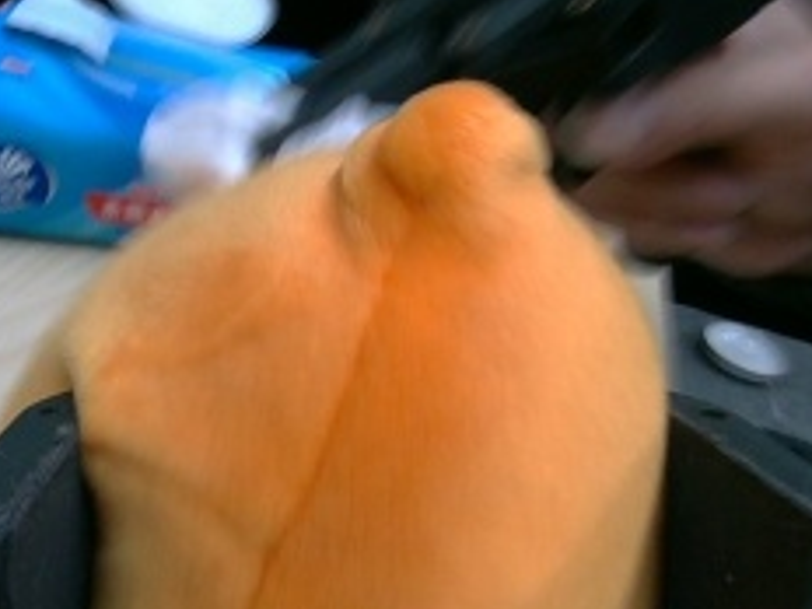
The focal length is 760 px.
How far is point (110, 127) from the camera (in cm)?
30.7
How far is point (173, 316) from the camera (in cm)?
8.3
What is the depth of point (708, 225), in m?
0.206
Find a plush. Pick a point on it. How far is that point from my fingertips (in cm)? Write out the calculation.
Where the fingertips would meet: at (365, 432), depth ≈ 11.4 cm
Plush: at (365, 470), depth ≈ 7.4 cm
Forward = object depth − fingertip depth = 7.4 − 11.4 = -4.0 cm
Right of the fingertips ≈ -0.3 cm
Down from the fingertips ≈ 0.1 cm
Distance = √(forward² + right² + down²) = √((-4.0)² + (-0.3)² + 0.1²) = 4.0 cm
